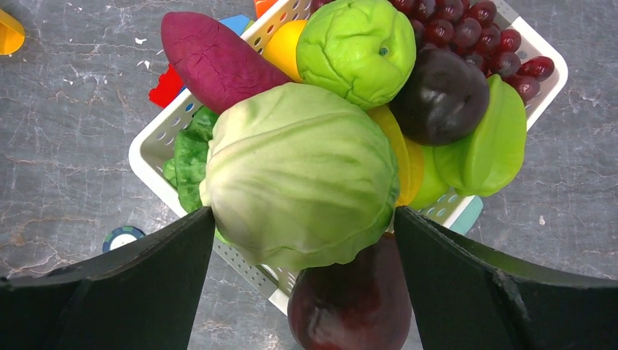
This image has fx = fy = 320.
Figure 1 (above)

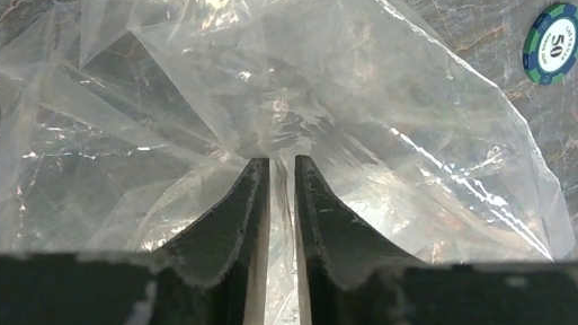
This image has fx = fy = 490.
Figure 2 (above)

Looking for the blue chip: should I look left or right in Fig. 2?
right
